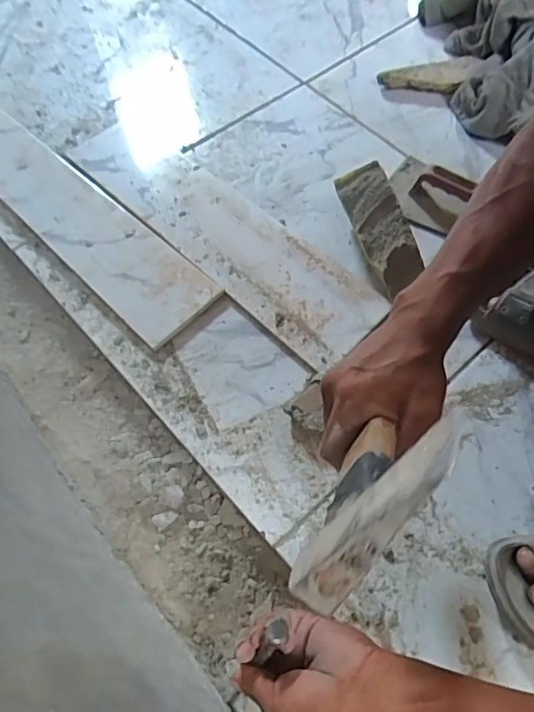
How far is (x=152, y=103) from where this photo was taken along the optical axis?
84.0 centimetres

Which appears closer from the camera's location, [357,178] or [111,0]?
[357,178]

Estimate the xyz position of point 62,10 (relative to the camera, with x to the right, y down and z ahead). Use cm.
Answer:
(-32.2, -56.5, 93.2)

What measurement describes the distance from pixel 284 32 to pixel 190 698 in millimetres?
936

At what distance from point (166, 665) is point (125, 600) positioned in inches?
2.21

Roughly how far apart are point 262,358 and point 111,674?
0.38m

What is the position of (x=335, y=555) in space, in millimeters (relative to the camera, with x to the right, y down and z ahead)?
(31, 83, 212)

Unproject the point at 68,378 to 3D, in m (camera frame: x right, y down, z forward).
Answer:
(-0.221, 0.028, 0.647)

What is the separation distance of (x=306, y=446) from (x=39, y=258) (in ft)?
1.35

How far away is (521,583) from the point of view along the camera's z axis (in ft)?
1.47

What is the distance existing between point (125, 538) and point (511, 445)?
418 millimetres

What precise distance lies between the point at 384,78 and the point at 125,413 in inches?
25.22

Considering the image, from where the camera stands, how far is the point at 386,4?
0.95 m

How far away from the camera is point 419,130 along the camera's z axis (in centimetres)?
77.3

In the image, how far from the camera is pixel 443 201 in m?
0.69

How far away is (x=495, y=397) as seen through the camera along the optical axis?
0.56 m

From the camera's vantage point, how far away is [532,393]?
0.56m

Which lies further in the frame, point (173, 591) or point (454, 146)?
point (454, 146)

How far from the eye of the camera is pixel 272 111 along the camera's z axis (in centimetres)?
81.4

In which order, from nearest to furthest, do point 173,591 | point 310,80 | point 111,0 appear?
point 173,591, point 310,80, point 111,0

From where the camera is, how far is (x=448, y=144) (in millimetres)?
756

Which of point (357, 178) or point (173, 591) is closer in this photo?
point (173, 591)

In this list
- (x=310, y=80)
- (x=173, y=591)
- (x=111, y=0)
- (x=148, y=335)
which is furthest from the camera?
(x=111, y=0)
